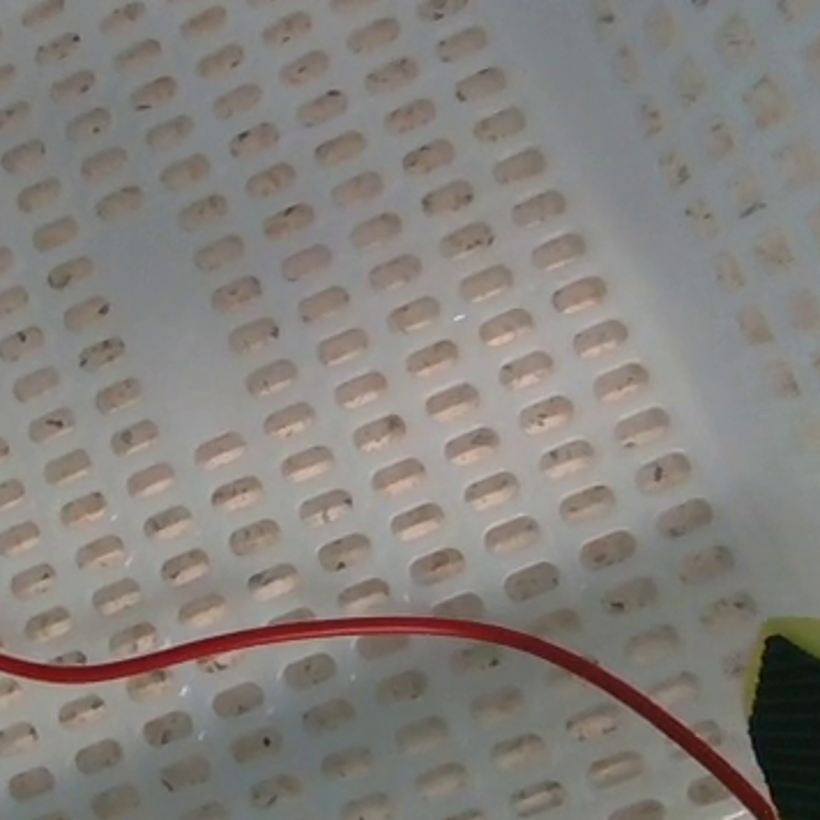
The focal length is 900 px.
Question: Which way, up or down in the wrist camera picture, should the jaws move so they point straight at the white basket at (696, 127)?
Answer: up

